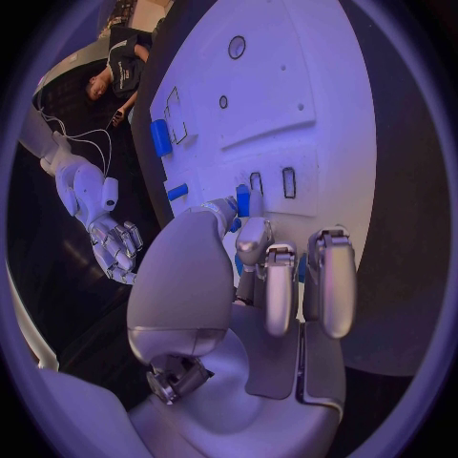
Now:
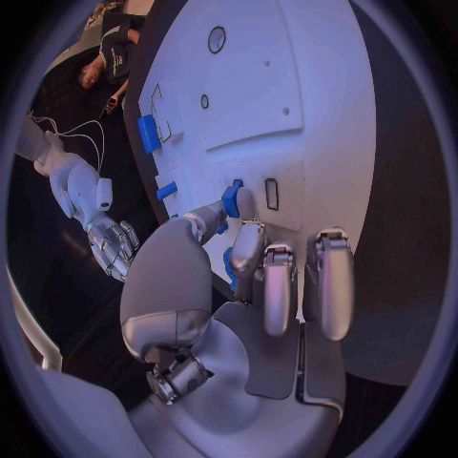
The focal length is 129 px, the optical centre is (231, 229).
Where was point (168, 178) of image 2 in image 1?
[178, 181]
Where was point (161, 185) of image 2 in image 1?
[171, 188]
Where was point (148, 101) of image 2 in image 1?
[161, 106]
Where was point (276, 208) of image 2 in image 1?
[293, 196]
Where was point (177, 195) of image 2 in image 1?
[188, 197]
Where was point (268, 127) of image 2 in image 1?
[285, 121]
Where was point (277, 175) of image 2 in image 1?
[294, 163]
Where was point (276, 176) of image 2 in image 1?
[293, 165]
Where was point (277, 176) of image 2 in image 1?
[294, 165]
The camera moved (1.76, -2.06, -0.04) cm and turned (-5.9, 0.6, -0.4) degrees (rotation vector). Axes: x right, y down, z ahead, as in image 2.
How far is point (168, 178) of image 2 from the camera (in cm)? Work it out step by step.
Same point in image 1: (178, 181)
Lens distortion: too large to triangulate
Depth by eye ≈ 23.0 cm
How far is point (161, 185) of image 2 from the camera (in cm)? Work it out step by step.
Same point in image 1: (171, 188)
Lens distortion: too large to triangulate
Depth by eye ≈ 26.9 cm
